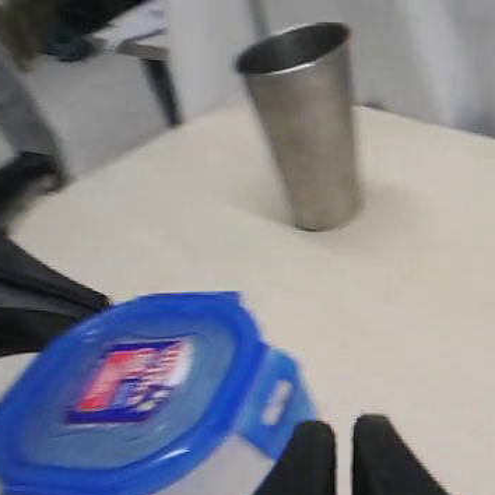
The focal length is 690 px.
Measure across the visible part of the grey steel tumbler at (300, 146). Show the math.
True size ≈ 15.9 cm
Edges: (291, 28), (307, 230)
Size in pixels = sqrt((307 - 291)^2 + (230 - 28)^2) = 203 px
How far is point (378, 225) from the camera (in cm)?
56.8
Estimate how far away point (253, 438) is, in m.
0.205
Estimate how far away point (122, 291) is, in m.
0.585
